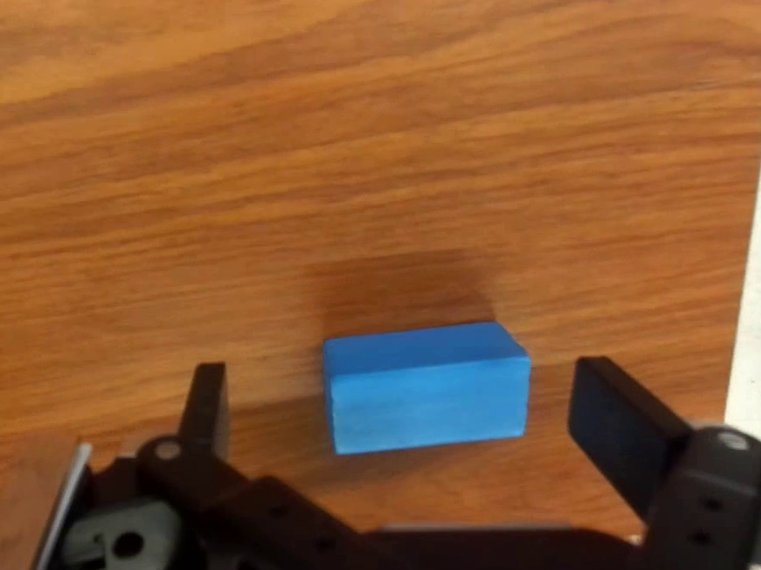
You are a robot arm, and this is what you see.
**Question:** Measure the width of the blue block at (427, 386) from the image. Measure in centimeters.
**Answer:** That'd be about 3.7 cm.

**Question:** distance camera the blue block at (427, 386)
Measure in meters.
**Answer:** Depth: 0.189 m.

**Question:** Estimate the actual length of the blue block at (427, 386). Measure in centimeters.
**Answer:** I make the blue block at (427, 386) about 6.0 cm.

